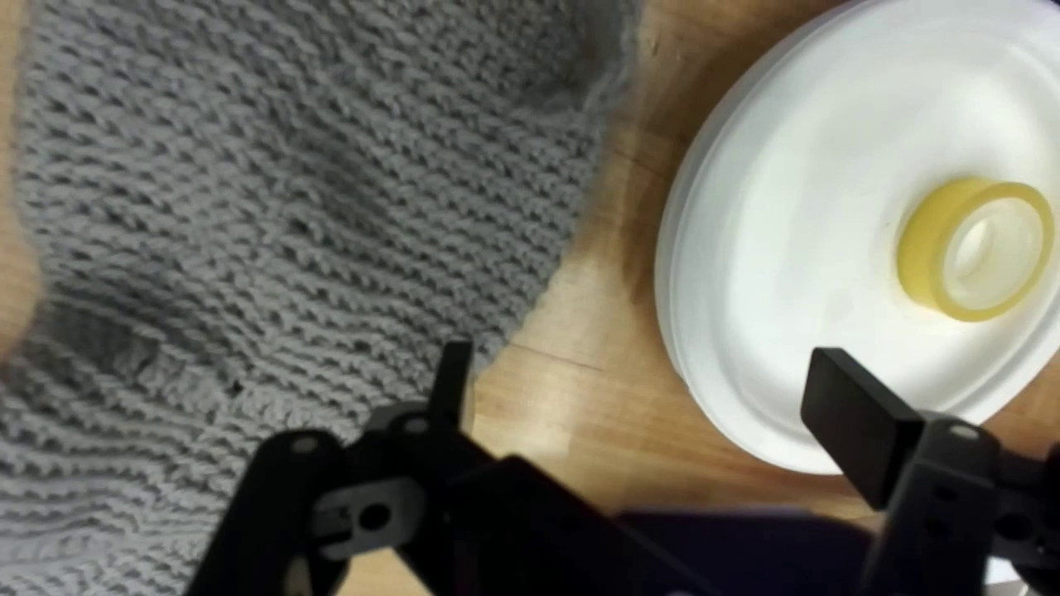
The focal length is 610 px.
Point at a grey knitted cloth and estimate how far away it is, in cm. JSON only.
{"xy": [274, 214], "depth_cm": 15.0}
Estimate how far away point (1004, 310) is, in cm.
20.0
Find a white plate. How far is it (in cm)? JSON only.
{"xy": [796, 314], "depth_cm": 20.0}
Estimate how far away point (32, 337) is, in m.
0.146
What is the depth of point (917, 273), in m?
0.195
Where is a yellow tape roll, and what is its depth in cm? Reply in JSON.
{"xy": [975, 248], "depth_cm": 20.0}
